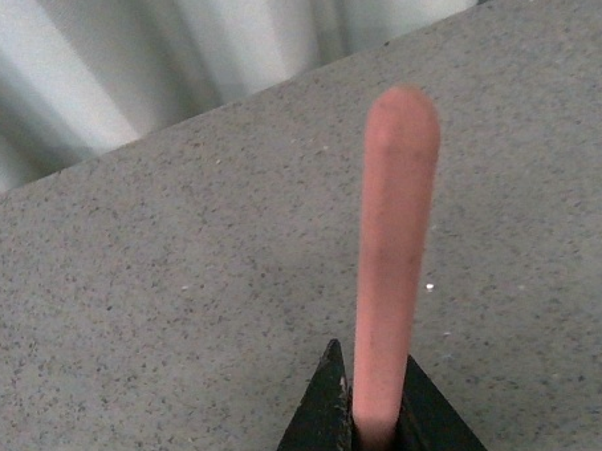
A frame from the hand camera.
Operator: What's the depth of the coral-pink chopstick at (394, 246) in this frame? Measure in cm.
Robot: It's about 6.5 cm away.
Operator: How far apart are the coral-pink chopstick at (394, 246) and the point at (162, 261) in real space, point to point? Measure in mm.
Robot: About 269 mm.
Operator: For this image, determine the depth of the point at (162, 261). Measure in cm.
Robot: Around 31.7 cm.
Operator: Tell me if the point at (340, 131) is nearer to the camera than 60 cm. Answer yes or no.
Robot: yes
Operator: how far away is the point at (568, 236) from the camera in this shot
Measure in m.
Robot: Maybe 0.283 m.
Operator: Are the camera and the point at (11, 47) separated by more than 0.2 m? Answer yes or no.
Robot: yes
